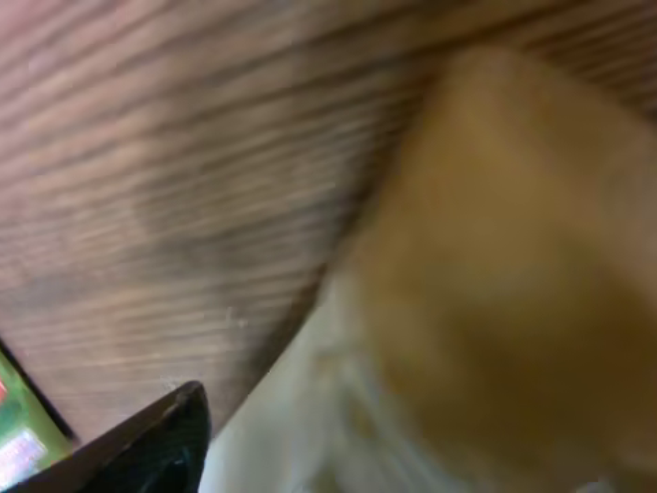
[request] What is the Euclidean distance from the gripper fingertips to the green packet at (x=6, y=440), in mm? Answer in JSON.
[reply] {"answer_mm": 133}
